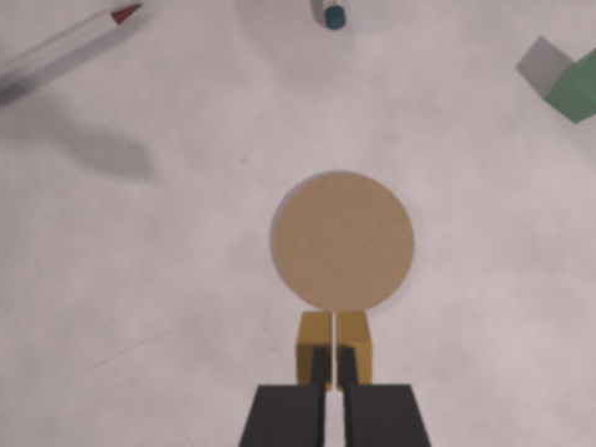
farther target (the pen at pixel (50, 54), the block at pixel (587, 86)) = pen
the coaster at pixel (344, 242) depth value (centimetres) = 23.6
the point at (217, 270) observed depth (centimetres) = 24.8
